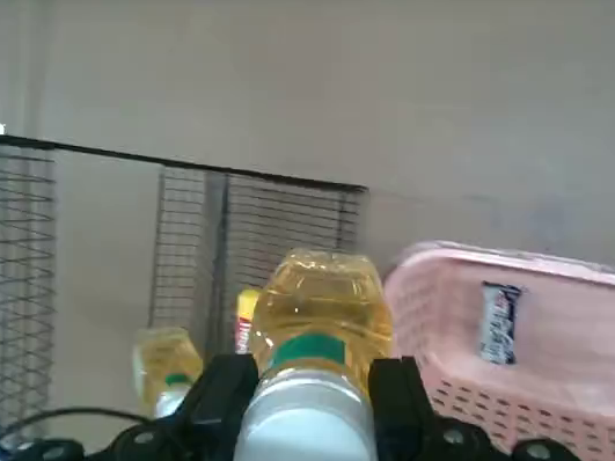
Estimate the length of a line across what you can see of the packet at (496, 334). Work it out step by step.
Real span ≈ 8.8 cm
Endpoints: (494, 362), (502, 285)
Span in the image = √((502 - 494)² + (362 - 285)²) = 77 px
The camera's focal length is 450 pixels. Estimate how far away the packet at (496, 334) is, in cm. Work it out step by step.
Depth = focal length · real span / span in the image = 450 · 8.8 / 77 = 51.4 cm
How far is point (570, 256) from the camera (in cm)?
49.7
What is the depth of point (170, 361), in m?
0.44
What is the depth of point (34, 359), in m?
0.85
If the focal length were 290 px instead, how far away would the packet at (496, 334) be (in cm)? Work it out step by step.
Depth = focal length · real span / span in the image = 290 · 8.8 / 77 = 33.1 cm
